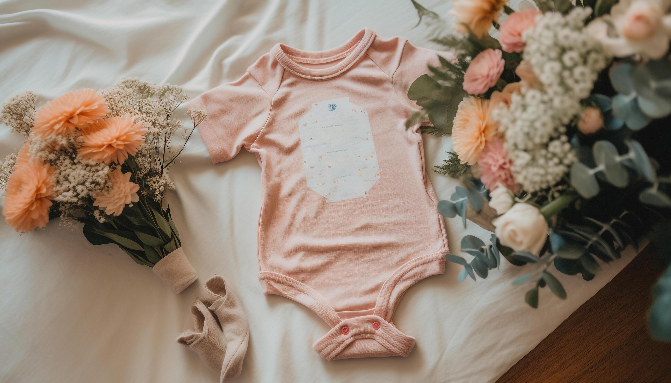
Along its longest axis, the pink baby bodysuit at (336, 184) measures 395 mm.
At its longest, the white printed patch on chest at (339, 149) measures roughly 129 mm.
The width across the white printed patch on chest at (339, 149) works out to 91 mm.
